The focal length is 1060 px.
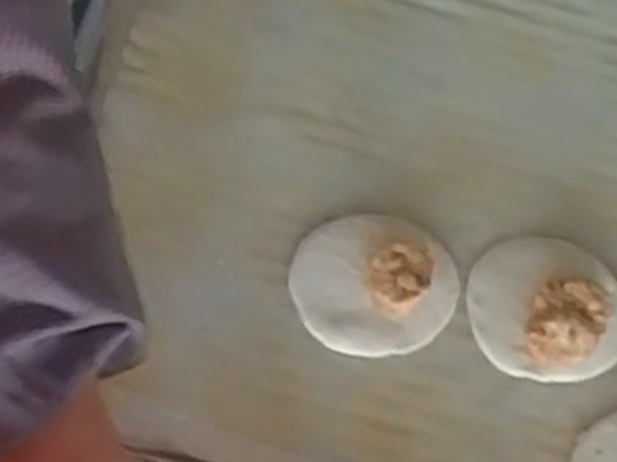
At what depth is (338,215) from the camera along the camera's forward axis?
679mm

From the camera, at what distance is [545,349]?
654 mm

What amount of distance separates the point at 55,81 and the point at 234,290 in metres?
0.273

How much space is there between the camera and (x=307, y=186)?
0.691m

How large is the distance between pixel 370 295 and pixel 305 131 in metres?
0.126

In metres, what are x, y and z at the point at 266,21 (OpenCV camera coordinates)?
(-0.030, -0.145, 0.731)

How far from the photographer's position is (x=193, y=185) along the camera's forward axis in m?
0.682

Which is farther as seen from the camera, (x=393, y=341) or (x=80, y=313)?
(x=393, y=341)

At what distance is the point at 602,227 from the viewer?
702 mm

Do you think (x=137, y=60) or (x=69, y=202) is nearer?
(x=69, y=202)

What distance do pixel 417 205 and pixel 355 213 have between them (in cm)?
4.4

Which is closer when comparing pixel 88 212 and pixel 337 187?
pixel 88 212

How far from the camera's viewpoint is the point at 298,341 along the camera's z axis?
0.664m

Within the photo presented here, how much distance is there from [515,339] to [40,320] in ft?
1.159

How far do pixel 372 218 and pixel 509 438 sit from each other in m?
0.161

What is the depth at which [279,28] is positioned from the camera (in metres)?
0.732

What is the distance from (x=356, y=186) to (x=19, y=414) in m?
0.344

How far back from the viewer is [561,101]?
72.4 centimetres

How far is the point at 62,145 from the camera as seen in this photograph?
422 millimetres

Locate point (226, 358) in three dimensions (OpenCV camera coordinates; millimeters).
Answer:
(-51, 80, 655)

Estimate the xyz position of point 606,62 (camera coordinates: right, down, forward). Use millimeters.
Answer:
(202, -114, 733)
